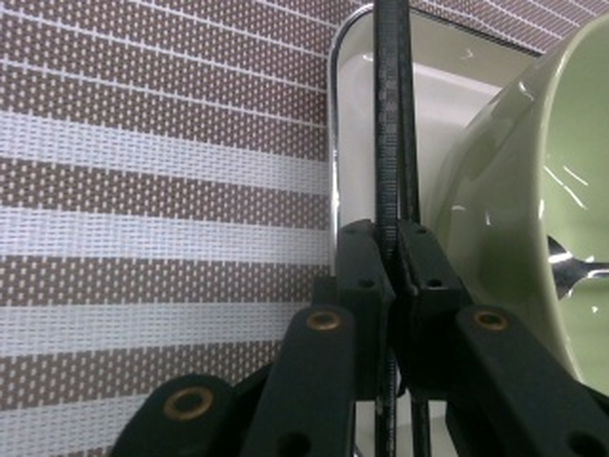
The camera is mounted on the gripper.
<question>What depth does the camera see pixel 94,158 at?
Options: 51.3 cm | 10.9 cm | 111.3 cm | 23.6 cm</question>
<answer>10.9 cm</answer>
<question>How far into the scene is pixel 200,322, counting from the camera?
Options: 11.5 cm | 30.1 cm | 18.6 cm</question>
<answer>11.5 cm</answer>
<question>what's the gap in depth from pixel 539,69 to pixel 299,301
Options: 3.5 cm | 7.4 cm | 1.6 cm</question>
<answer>3.5 cm</answer>
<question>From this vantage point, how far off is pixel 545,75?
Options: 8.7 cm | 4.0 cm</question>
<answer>8.7 cm</answer>
